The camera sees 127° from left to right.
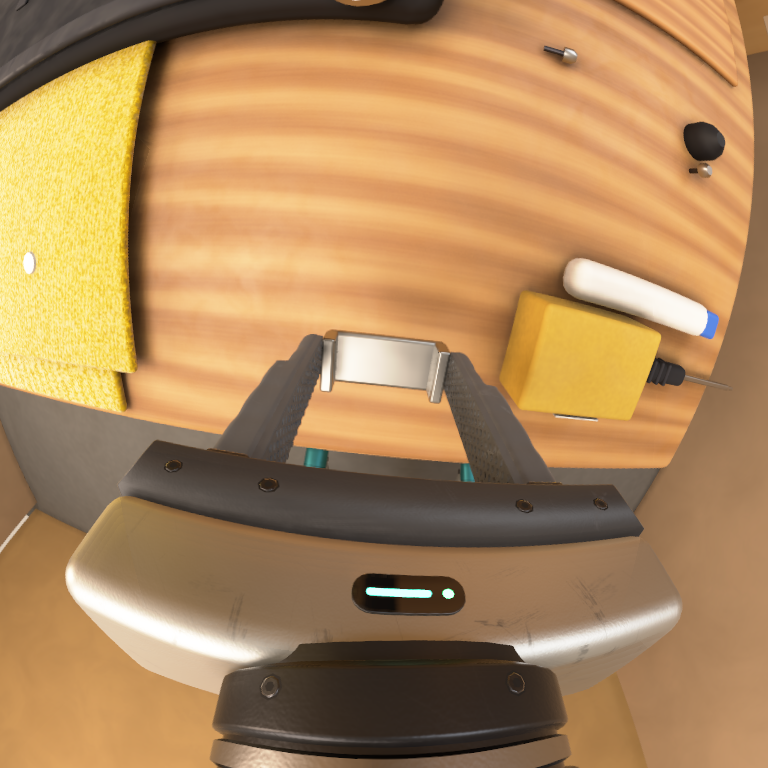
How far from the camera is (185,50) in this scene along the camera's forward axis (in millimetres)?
174

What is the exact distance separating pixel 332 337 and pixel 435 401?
0.243 feet

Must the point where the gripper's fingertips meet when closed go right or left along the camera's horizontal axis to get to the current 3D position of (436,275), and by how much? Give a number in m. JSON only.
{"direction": "right", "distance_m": 0.043}

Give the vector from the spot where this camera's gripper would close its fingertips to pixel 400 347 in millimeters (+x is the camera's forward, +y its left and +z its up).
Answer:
(7, -10, 9)

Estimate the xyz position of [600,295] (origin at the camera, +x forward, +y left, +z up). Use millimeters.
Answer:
(247, -183, 75)

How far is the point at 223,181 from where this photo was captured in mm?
238

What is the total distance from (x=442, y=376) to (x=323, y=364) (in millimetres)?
71

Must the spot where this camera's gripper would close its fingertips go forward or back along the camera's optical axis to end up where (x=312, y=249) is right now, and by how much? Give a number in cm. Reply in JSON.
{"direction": "forward", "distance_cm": 5.9}

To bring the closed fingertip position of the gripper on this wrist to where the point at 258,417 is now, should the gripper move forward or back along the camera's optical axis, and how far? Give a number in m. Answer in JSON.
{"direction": "back", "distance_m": 0.096}

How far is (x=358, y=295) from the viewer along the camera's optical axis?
0.933ft

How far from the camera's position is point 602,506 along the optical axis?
0.242 feet

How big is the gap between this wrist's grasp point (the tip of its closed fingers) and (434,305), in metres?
0.11

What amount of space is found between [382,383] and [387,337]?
0.102 ft

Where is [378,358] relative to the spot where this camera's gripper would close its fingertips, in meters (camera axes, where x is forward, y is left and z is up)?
(0.010, 0.004, 0.003)

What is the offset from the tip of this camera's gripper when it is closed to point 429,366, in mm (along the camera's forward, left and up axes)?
(13, -29, -2)

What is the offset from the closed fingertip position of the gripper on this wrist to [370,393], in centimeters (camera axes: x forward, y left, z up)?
(11.6, 1.3, -2.2)

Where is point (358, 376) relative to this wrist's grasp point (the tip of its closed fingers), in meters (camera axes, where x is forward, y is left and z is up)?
(0.016, 0.017, -0.009)

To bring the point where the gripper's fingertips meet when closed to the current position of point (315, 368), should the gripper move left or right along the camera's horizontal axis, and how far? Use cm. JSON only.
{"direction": "left", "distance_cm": 3.7}

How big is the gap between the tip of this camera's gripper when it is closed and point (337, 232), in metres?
0.13

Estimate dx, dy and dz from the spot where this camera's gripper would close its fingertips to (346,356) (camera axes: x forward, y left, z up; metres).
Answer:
(0.010, 0.024, 0.004)
